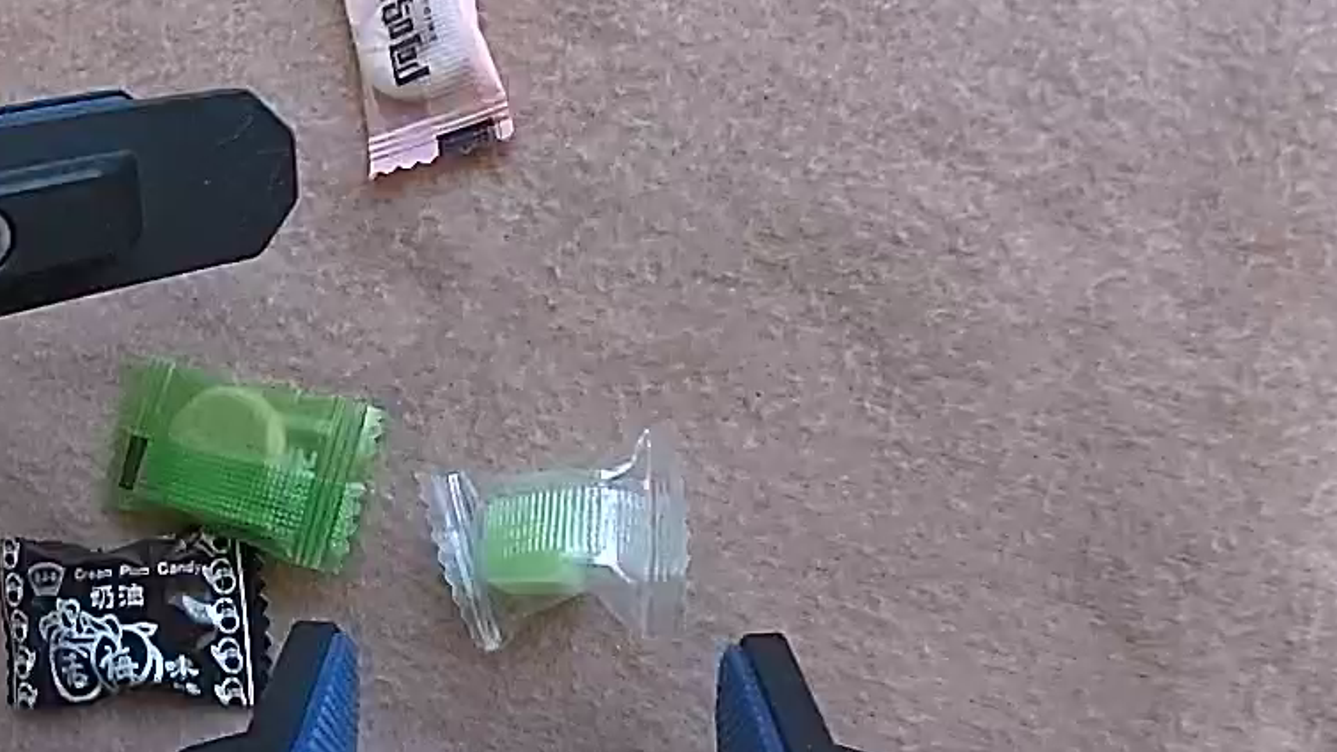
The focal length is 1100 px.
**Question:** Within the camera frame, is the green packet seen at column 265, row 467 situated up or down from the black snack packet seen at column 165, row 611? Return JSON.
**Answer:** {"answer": "up"}

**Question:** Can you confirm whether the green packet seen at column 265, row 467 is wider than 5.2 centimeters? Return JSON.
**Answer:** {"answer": false}

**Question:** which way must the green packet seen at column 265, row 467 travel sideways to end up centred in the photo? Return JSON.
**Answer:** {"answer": "right"}

